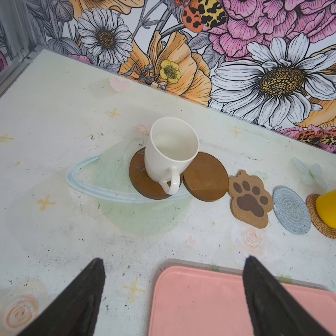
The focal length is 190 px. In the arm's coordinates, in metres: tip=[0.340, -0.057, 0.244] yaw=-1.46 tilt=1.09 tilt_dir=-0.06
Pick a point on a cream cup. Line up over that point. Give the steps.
Cream cup: pixel (171, 151)
Where the gripper would land: (124, 290)
Gap right in the picture: about 0.051 m
Gap up in the picture: about 0.209 m
Picture right, in the arm's axes = (cos(yaw), sin(yaw)) = (cos(-1.46), sin(-1.46)) = (0.111, -0.994)
Picture up, in the arm's axes = (-sin(yaw), cos(yaw)) = (0.994, 0.111)
Move = gap right * picture right + gap up * picture up = 0.051 * (0.111, -0.994) + 0.209 * (0.994, 0.111) = (0.213, -0.027) m
Target = tip + move = (0.340, -0.057) + (0.213, -0.027) = (0.553, -0.084) m
Distance to move = sqrt(0.213^2 + (-0.027)^2) = 0.215 m
Lined up already (within 0.02 m)? 0.215 >= 0.02, so no
